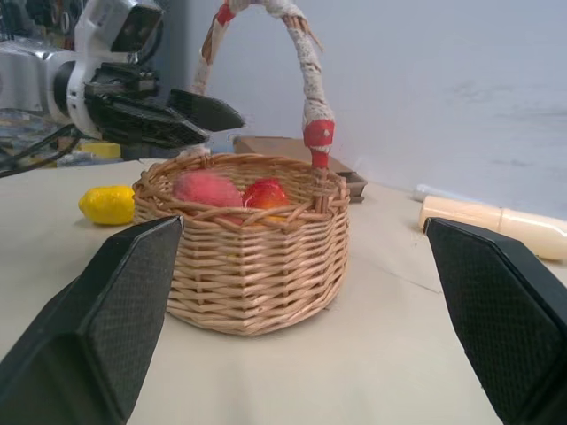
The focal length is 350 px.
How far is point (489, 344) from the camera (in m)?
0.071
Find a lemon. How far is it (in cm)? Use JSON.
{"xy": [107, 204], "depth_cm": 43.5}
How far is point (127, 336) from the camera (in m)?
0.066
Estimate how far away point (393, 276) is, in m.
0.387
